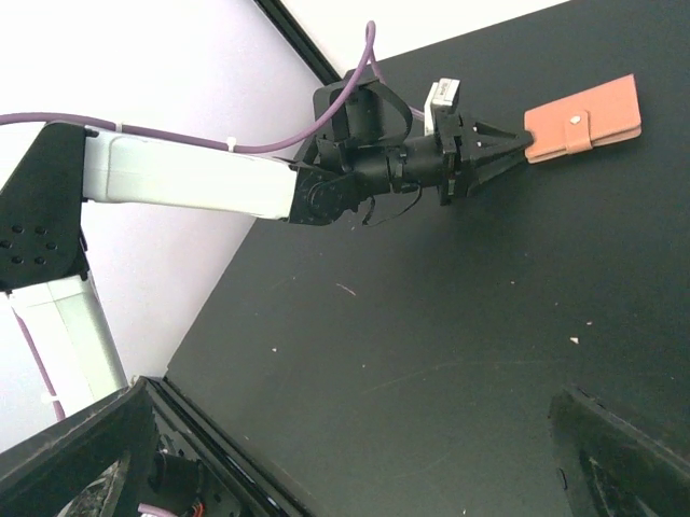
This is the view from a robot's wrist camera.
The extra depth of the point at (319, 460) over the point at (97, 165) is 117mm.
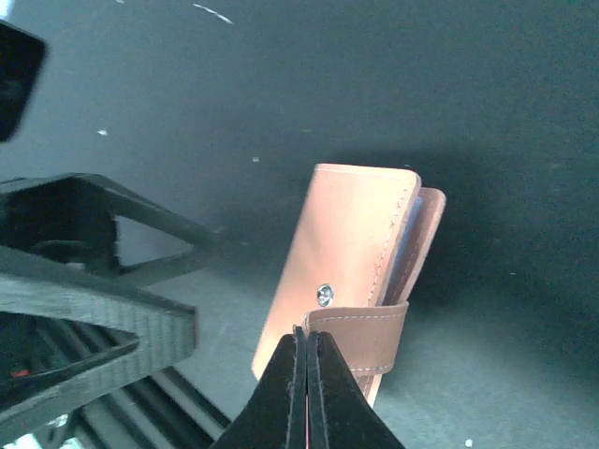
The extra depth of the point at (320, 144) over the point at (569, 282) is 58mm.
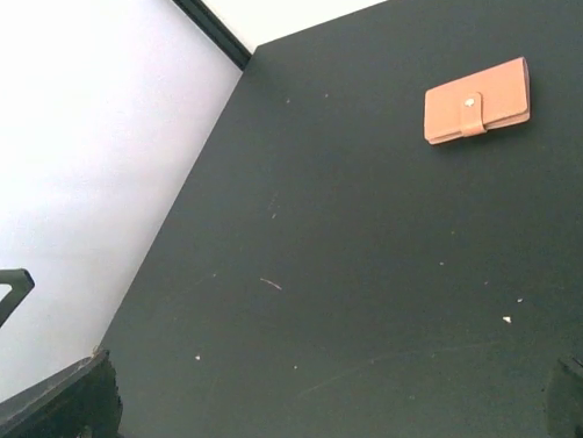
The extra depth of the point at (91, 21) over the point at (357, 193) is 234mm.
